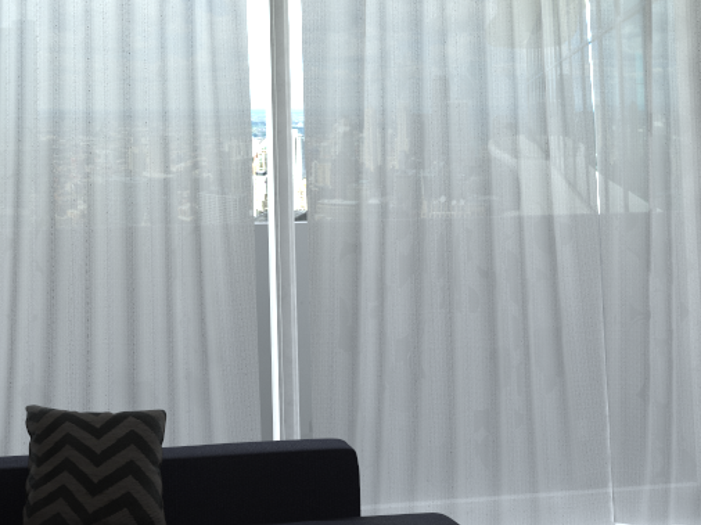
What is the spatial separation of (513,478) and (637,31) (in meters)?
1.72

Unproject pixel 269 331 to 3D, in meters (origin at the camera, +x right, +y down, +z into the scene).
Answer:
(-0.30, 0.25, 4.51)

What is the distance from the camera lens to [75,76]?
4.22 metres

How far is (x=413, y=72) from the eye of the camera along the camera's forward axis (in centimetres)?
441

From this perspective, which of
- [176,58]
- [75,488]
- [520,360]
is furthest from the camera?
[520,360]

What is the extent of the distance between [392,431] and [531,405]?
516mm

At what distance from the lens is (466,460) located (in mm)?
4596

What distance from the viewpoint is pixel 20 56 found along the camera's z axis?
413 centimetres

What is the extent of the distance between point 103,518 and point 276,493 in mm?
568

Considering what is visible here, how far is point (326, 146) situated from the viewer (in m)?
4.39

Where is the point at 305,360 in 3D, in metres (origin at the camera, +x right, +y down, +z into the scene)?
(-0.17, 0.36, 4.62)

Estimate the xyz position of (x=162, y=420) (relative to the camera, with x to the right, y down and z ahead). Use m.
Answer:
(-0.56, 0.46, 3.67)

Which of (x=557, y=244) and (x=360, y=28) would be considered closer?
(x=360, y=28)

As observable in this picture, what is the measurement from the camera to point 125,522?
3441mm

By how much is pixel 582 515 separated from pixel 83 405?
186cm

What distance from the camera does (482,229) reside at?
451 centimetres

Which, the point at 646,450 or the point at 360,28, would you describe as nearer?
the point at 360,28

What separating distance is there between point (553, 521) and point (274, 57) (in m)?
1.97

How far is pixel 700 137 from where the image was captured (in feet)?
15.4

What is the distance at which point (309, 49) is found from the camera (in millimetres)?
4345

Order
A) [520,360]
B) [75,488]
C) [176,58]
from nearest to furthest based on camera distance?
1. [75,488]
2. [176,58]
3. [520,360]

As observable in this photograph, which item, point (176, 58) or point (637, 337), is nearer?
point (176, 58)

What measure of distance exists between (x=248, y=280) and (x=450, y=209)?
2.55ft
